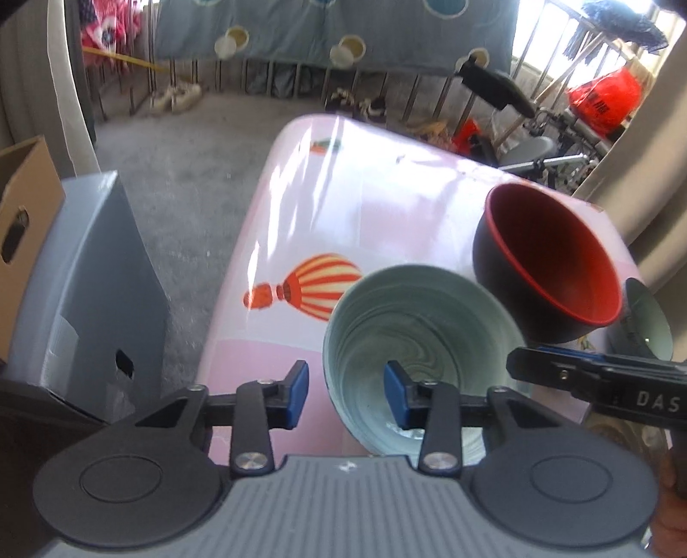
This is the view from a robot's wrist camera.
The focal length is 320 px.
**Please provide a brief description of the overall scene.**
A pink and white table with printed decorations holds several bowls, including a grey-green one in front of the gripper and a dark one with a red interior. Boxes stand on the left, and the grey floor extends to a metal railing with a grey cloth hung over it. Some shoes and a red bag are visible in the background.

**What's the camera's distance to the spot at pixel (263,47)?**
118.4 cm.

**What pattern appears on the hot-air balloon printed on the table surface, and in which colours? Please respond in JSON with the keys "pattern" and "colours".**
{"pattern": "stripes", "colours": ["orange-red", "yellow"]}

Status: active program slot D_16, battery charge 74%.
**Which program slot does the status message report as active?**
Slot D_16

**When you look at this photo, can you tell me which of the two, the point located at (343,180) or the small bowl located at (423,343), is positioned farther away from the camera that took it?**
The point located at (343,180).

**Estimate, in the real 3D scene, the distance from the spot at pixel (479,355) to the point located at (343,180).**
23.1 cm.

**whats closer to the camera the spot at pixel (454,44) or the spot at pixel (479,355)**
The spot at pixel (479,355).

